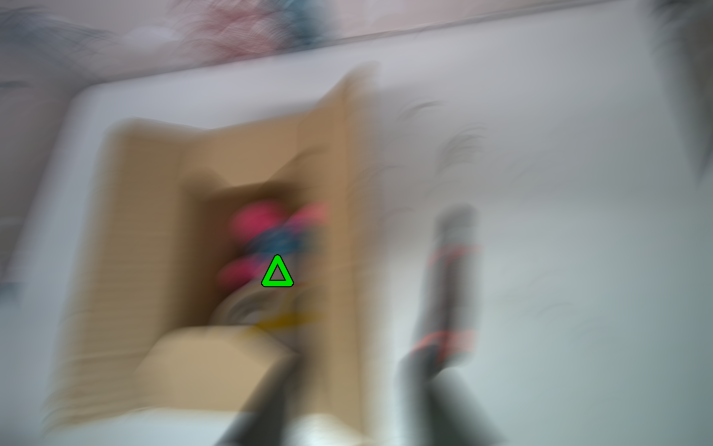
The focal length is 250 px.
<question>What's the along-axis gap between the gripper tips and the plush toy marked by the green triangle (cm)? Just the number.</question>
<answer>15.0</answer>
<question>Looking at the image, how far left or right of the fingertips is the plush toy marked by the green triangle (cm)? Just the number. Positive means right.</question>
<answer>-7.8</answer>
